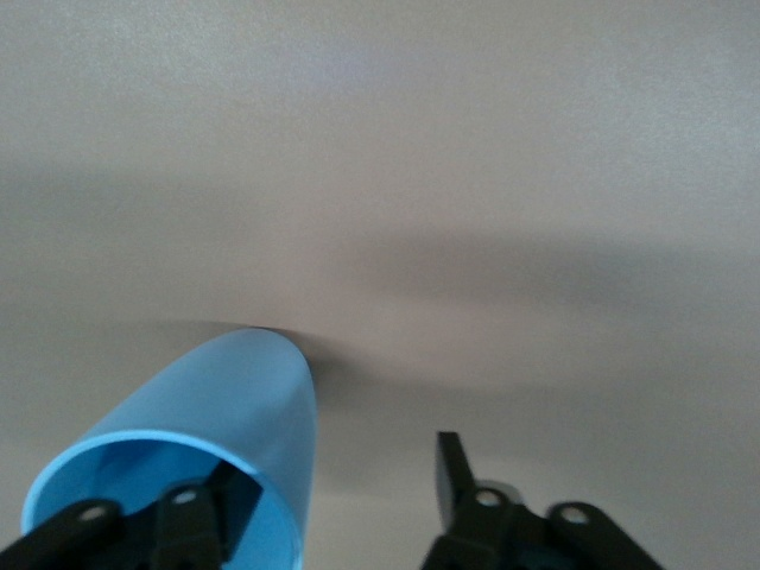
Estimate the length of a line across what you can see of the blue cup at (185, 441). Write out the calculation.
Actual span ≈ 6.8 cm
Edge pixels: (88, 431), (313, 456)
Apparent span = √((313 − 88)² + (456 − 431)²) = 226 px
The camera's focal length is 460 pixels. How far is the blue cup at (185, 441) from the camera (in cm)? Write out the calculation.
Distance from the camera = focal length × actual span / apparent span = 460 × 6.8 / 226 = 13.8 cm
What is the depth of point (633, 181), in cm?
19.9
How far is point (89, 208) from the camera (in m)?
0.205
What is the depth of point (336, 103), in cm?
19.1
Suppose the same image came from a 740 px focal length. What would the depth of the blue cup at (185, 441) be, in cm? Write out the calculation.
Distance from the camera = focal length × actual span / apparent span = 740 × 6.8 / 226 = 22.3 cm
